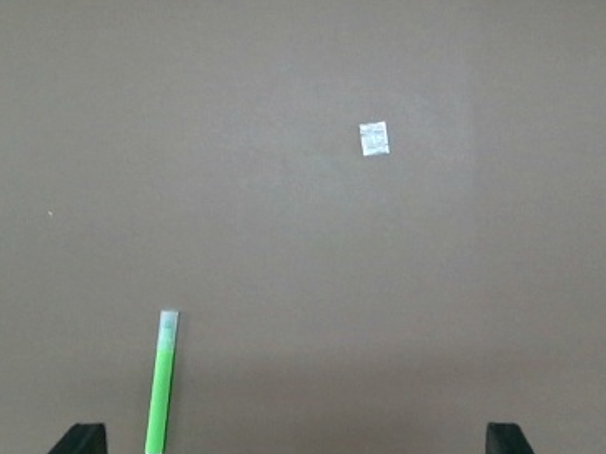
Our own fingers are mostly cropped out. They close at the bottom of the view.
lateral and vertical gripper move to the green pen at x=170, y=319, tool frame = Left 142 mm, then down 86 mm
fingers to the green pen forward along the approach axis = 407 mm
